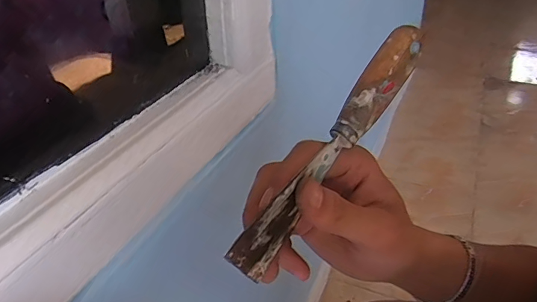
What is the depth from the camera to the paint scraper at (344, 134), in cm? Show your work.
Opposite edges: (418, 29), (240, 271)
Real span across the view ≈ 16.6 cm
Span in pixels = √((418 - 240)² + (271 - 29)²) = 300 px
Focal length ≈ 440 px
Distance = focal length · real span / span in pixels = 440 · 16.6 / 300 = 24.3 cm
